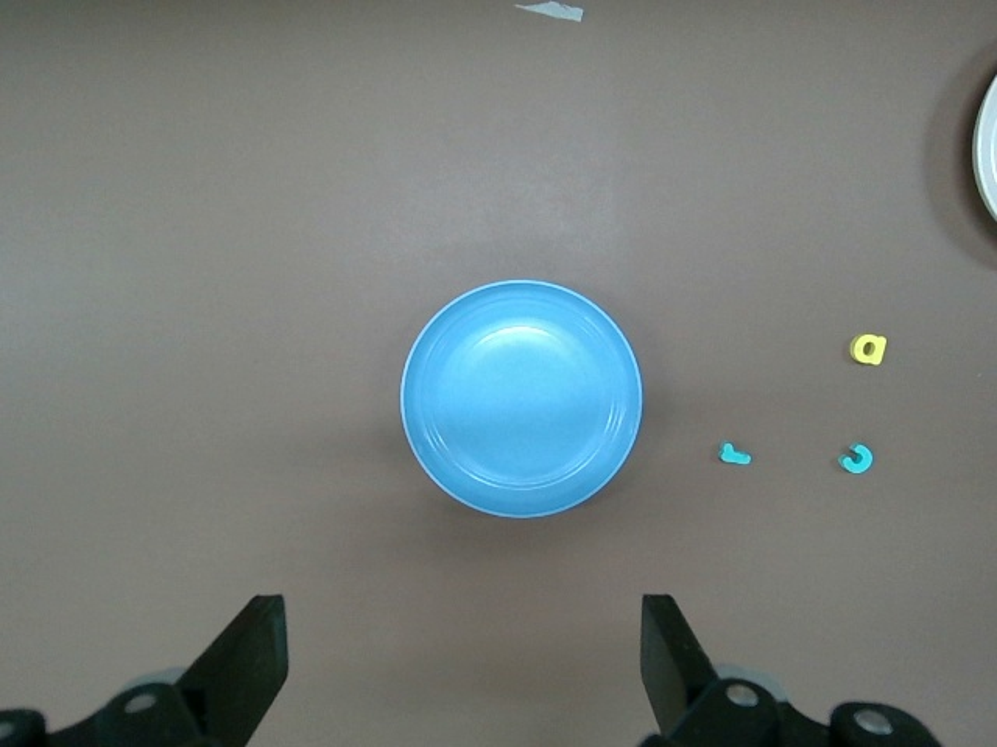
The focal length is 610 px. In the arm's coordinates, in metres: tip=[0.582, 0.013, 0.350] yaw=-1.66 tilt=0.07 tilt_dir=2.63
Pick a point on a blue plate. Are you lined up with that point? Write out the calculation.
Blue plate: pixel (521, 380)
Going straight down, the gripper lands at: (503, 390)
Offset right in the picture ≈ 0.014 m
Offset up in the picture ≈ 0.008 m
Picture right, in the arm's axes = (cos(yaw), sin(yaw)) = (cos(-1.66), sin(-1.66)) = (-0.089, -0.996)
Picture up, in the arm's axes = (-sin(yaw), cos(yaw)) = (0.996, -0.089)
Move = offset right * picture right + offset up * picture up = 0.014 * (-0.089, -0.996) + 0.008 * (0.996, -0.089) = (0.007, -0.015) m
Goal = tip + move = (0.582, 0.013) + (0.007, -0.015) = (0.589, -0.002) m
Distance to move = sqrt(0.007^2 + (-0.015)^2) = 0.017 m
Lined up (within 0.02 m)? 0.017 < 0.02, so yes
